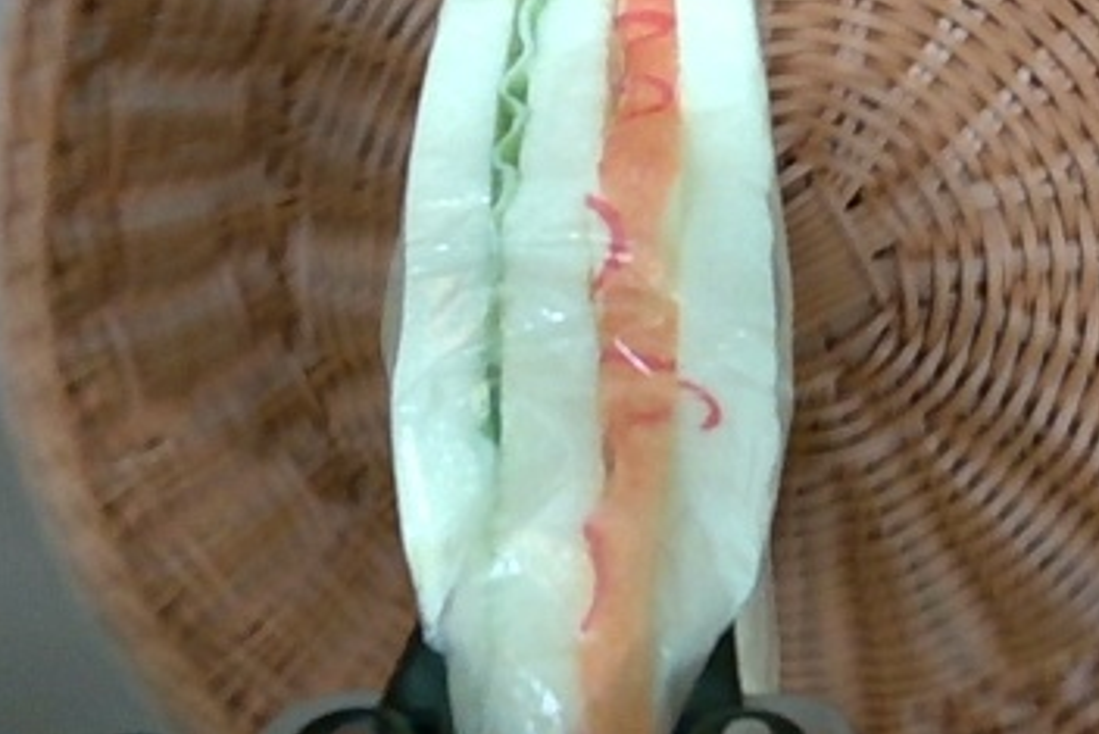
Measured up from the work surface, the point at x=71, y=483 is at 52 mm.
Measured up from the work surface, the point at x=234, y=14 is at 25 mm.
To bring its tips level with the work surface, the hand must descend 108 mm.
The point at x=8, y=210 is 53 mm above the work surface.
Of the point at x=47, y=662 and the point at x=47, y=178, the point at x=47, y=178 is higher.
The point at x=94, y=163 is 42 mm above the work surface.
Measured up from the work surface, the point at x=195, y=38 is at 30 mm.
